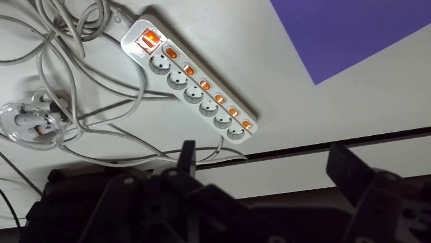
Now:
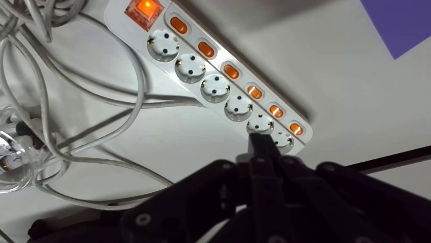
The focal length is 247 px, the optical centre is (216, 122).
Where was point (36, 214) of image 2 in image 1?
[53, 165]
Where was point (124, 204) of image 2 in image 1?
[122, 163]
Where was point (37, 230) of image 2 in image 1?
[53, 176]
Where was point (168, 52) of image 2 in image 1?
[163, 67]
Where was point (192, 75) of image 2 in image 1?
[178, 83]
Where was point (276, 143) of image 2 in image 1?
[233, 131]
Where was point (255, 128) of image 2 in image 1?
[220, 120]
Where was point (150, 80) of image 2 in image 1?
[148, 81]
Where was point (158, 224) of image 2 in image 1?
on the gripper
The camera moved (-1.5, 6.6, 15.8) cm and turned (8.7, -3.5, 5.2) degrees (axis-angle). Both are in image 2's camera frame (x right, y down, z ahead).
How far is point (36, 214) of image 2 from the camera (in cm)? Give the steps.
Match in image 1: (53, 165)
Lens distortion: small
With the camera's turn undone = (53, 165) rotated by (-8.7, 3.5, -5.2) degrees = (74, 217)
Disparity in x = 74 − 36 = 38 px
Pixels from centre = 74 − 216 = -142 px
Depth = (focal length × move right − pixels from centre × move ahead) / disparity = (247 × (-1.5) − (-142) × 15.8) / 38 = (-370.5 − (-2243.6)) / 38 = 1873.1 / 38 = 49.3 cm
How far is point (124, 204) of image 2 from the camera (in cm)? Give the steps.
Match in image 1: (122, 163)
Lens distortion: small
With the camera's turn undone = (122, 163) rotated by (-8.7, 3.5, -5.2) degrees = (141, 209)
Disparity in x = 141 − 124 = 17 px
Pixels from centre = 141 − 216 = -75 px
Depth = (focal length × move right − pixels from centre × move ahead) / disparity = (247 × (-1.5) − (-75) × 15.8) / 17 = (-370.5 − (-1185)) / 17 = 814.5 / 17 = 47.9 cm
